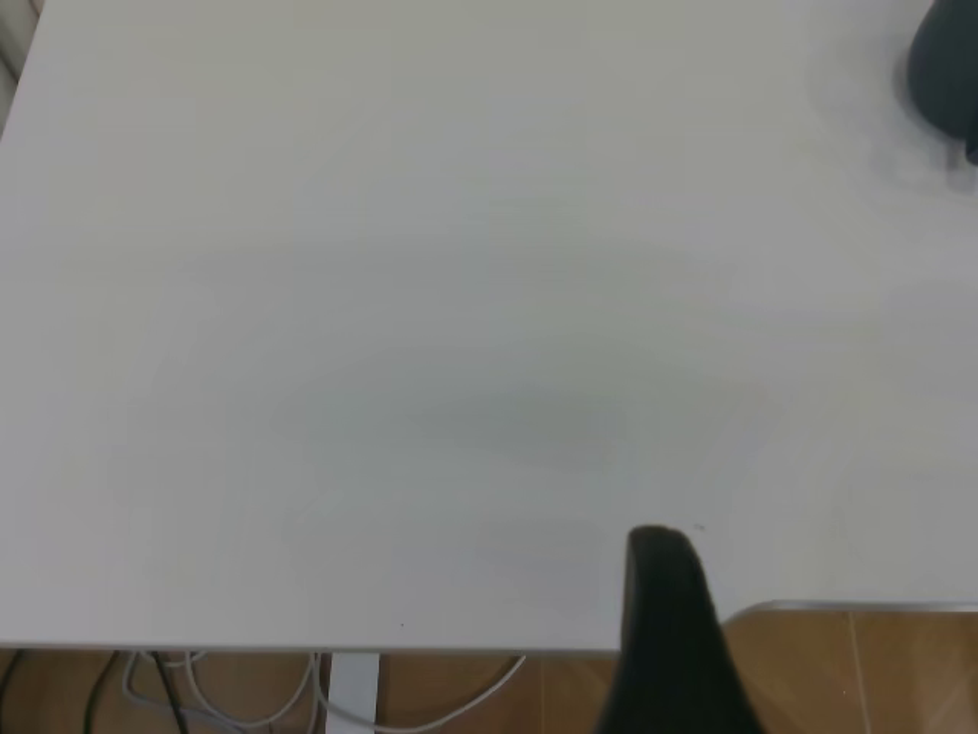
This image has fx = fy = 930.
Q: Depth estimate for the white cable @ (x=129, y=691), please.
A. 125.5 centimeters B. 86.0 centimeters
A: A.
